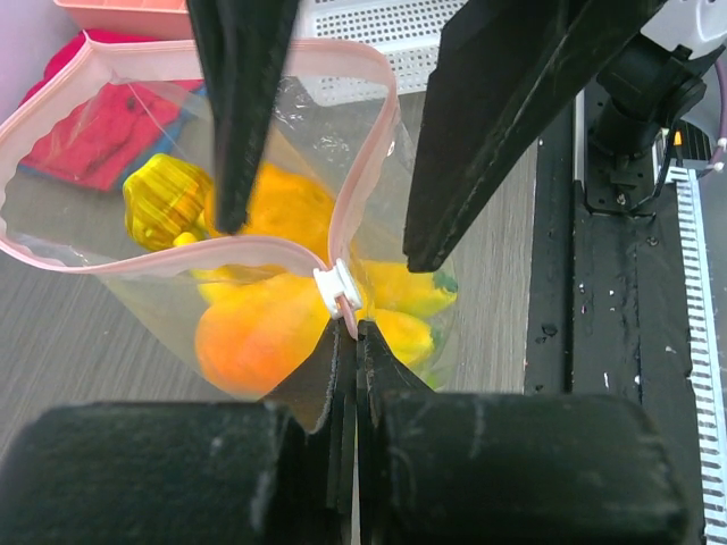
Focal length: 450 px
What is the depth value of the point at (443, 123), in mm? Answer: 117
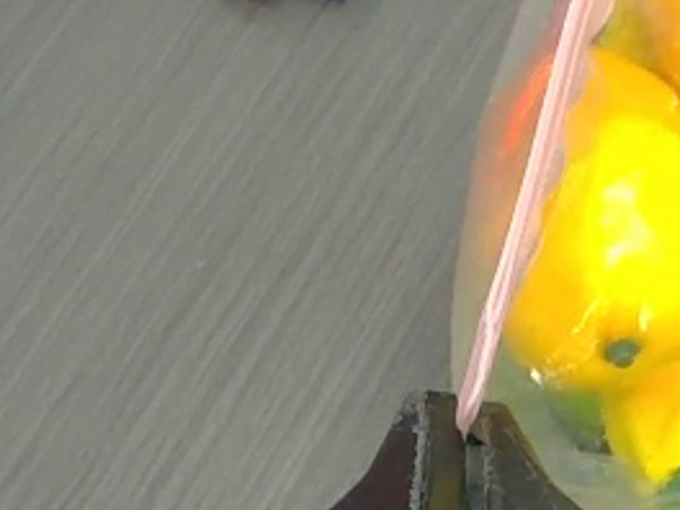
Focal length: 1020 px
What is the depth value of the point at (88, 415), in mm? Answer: 521
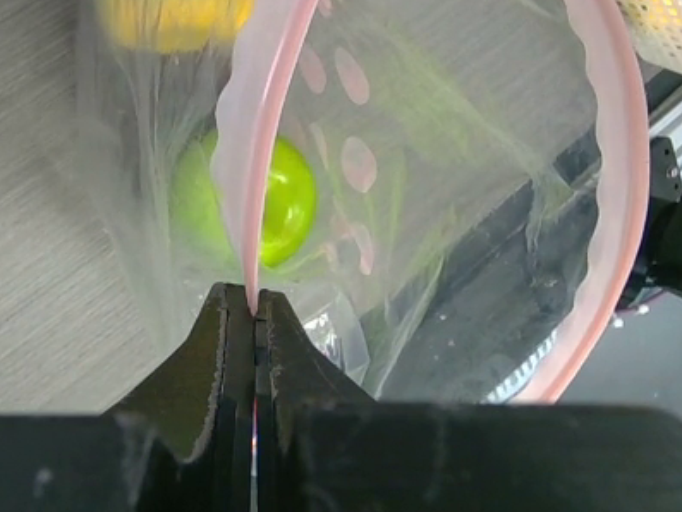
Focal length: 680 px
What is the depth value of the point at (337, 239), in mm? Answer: 497
